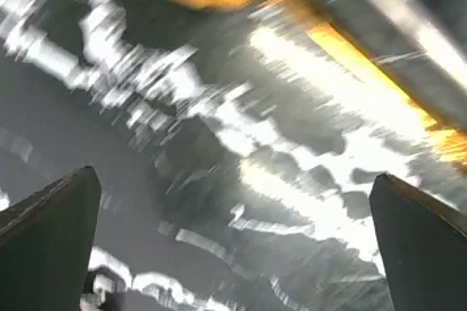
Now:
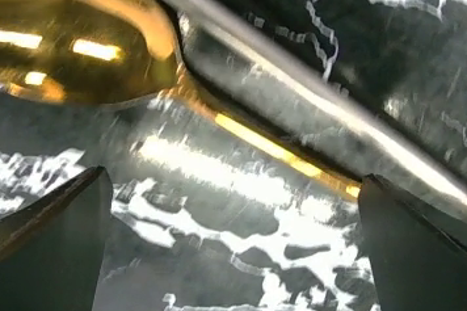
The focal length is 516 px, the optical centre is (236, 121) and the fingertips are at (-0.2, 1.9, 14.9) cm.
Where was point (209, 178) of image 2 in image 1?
[299, 88]
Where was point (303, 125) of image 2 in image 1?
[389, 46]
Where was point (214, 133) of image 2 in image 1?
[310, 44]
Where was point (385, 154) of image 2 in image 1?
[459, 84]
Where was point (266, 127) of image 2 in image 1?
[357, 45]
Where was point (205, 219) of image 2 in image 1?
[286, 131]
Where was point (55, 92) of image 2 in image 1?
out of view
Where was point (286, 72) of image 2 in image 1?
out of view
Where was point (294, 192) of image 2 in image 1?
[370, 113]
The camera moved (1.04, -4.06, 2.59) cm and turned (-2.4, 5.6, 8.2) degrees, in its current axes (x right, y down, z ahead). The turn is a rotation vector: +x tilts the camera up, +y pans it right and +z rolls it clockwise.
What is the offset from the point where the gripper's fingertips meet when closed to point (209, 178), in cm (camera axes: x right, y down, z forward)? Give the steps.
In image 1: (299, 88)
Lens distortion: small
With the camera's turn undone = (299, 88) rotated by (2.4, -5.6, -8.2) degrees = (242, 62)
Disparity in y = 62 - 178 = -116 px
Pixels from centre = 62 - 121 = -59 px
Depth = (focal length · move down - pixels from centre · move ahead) / disparity = (516 · (-4.06) - (-59) · 2.59) / (-116) = (-2094.96 - (-152.81)) / (-116) = -1942.15 / (-116) = 16.7 cm
Right of the camera = (x - centre x) · depth / focal length = (209 - 236) · 16.7 / 516 = -0.9 cm
Down from the camera = (y - centre y) · depth / focal length = (178 - 121) · 16.7 / 516 = 1.8 cm
From the fingertips = (right, down, depth) - fingertips = (-0.9, 1.8, 16.7) - (-0.2, 1.9, 14.9) = (-0.7, -0.1, 1.8) cm
Between the fingers? maybe
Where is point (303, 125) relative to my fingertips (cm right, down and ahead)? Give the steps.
In image 1: (389, 46)
Lens distortion: small
With the camera's turn undone = (389, 46) rotated by (2.4, -5.6, -8.2) degrees = (323, 9)
Disparity in y = 9 - 125 = -116 px
Pixels from centre = 9 - 121 = -112 px
Depth = (focal length · move down - pixels from centre · move ahead) / disparity = (516 · (-4.06) - (-112) · 2.59) / (-116) = (-2094.96 - (-290.08)) / (-116) = -1804.88 / (-116) = 15.6 cm
Right of the camera = (x - centre x) · depth / focal length = (303 - 236) · 15.6 / 516 = 2.0 cm
Down from the camera = (y - centre y) · depth / focal length = (125 - 121) · 15.6 / 516 = 0.1 cm
From the fingertips = (right, down, depth) - fingertips = (2.0, 0.1, 15.6) - (-0.2, 1.9, 14.9) = (2.2, -1.8, 0.7) cm
Between the fingers? no
